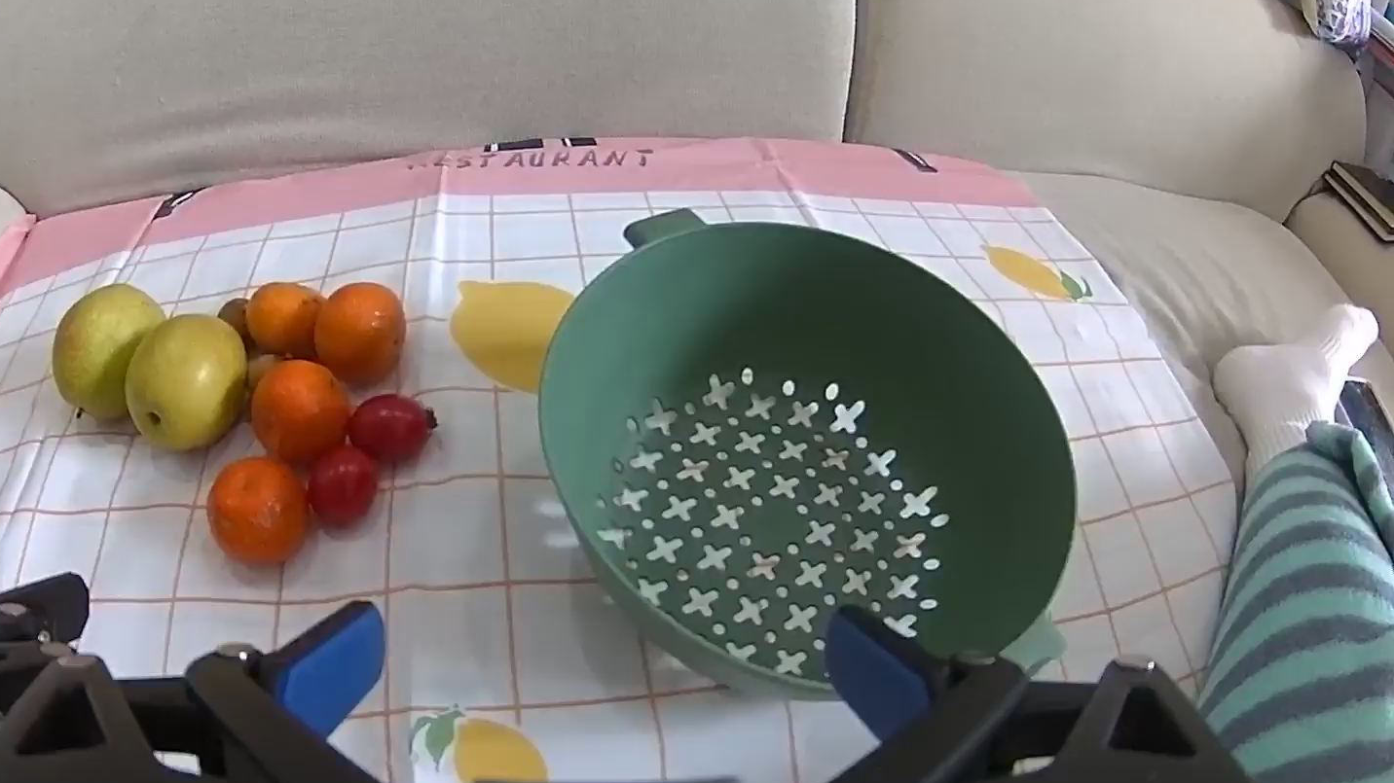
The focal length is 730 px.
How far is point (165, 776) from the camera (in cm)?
5.7
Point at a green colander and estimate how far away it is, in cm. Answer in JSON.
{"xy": [781, 423], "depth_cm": 34.4}
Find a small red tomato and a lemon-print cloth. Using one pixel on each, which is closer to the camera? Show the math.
Small red tomato: at (391, 428), depth ≈ 30.5 cm
Lemon-print cloth: at (516, 674), depth ≈ 26.2 cm
Compare the depths: 26.2 < 30.5
Answer: lemon-print cloth
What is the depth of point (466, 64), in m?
0.499
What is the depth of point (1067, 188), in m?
0.552
